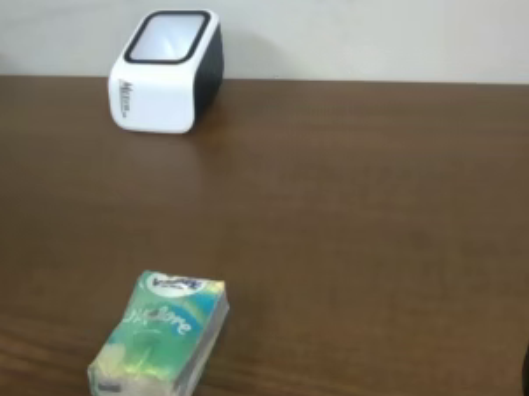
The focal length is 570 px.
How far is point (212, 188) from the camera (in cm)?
46.5
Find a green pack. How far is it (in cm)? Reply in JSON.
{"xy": [144, 368], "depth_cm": 27.6}
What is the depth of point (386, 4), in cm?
58.2
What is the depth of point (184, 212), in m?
0.438
